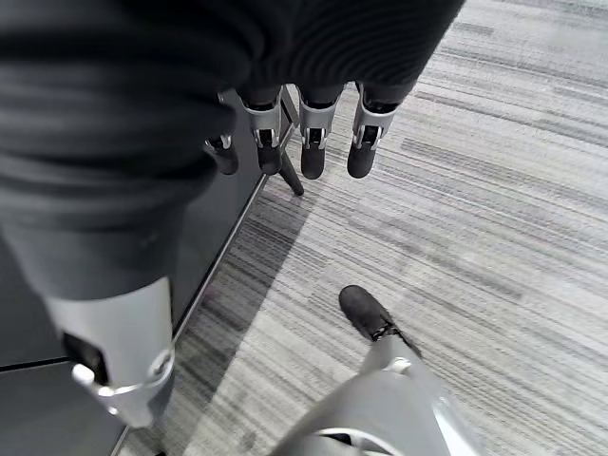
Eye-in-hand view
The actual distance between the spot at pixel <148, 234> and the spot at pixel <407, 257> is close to 59.1 centimeters.
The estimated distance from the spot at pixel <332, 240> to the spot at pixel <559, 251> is 39.5 centimeters.
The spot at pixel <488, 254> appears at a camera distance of 55.1 centimeters.
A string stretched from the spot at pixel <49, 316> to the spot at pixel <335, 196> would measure 54.0 centimeters.
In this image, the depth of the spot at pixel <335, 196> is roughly 66.9 centimeters.
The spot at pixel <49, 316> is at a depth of 26.0 centimeters.
